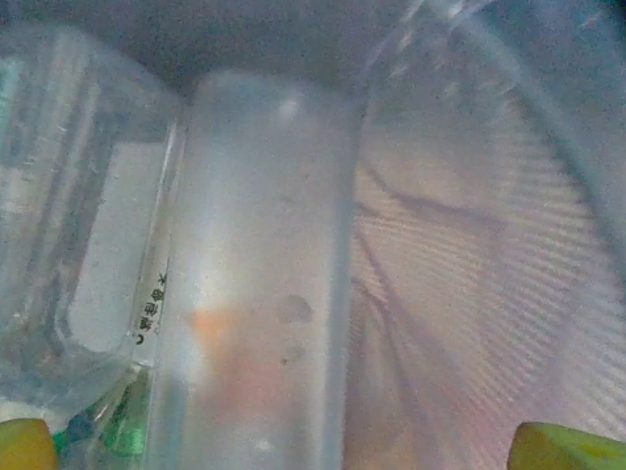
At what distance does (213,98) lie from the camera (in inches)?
6.47

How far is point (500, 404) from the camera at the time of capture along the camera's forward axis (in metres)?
0.156

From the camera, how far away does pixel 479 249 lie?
155mm

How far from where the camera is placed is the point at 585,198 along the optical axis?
122mm

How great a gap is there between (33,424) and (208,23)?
0.134 meters

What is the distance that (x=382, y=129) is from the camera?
162 mm

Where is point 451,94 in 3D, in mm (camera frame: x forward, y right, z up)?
(140, 36, 37)

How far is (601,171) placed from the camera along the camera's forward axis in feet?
0.389

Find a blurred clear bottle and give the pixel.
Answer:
(253, 341)

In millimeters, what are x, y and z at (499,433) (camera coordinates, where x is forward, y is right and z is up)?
(158, 57, -61)

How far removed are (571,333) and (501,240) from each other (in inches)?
1.19

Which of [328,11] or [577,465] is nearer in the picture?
[577,465]

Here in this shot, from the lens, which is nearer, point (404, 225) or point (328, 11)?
point (328, 11)

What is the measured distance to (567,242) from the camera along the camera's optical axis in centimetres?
12.7

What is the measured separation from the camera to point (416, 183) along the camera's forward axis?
0.165 m

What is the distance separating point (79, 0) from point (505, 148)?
137mm

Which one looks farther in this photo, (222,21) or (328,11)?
(222,21)

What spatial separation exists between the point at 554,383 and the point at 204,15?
0.149 metres
